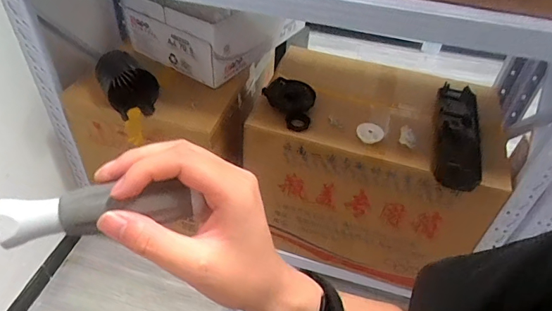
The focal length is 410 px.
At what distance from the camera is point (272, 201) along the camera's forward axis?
1.114 m

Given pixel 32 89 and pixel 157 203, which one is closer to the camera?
pixel 157 203

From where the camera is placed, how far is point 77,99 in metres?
0.997

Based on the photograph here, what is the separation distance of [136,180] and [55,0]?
1257 mm

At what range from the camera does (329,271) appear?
1.241 m

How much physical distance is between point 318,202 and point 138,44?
0.678 meters

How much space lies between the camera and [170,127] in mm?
955

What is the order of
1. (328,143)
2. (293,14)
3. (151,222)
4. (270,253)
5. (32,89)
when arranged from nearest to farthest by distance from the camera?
1. (151,222)
2. (270,253)
3. (293,14)
4. (328,143)
5. (32,89)

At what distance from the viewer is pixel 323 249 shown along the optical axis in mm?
1166

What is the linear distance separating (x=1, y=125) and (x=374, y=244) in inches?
42.51

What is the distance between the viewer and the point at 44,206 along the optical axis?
23.2 cm

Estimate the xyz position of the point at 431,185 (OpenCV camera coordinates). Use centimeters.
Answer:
(34.2, 6.6, 90.5)

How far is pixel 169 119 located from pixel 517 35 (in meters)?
0.723

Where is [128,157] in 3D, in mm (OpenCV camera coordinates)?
(-88, 1, 243)

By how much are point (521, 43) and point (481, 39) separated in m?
0.060

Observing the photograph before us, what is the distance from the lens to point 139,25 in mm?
1139

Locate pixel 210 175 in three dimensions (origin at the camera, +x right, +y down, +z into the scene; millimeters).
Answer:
(-38, 11, 235)

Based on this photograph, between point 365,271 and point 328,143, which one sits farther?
point 365,271

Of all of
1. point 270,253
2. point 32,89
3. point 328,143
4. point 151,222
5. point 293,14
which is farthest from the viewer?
point 32,89

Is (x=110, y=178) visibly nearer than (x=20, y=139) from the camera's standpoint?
Yes

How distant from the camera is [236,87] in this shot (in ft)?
3.708

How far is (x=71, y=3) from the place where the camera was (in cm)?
123.3

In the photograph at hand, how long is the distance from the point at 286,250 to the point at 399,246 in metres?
0.340
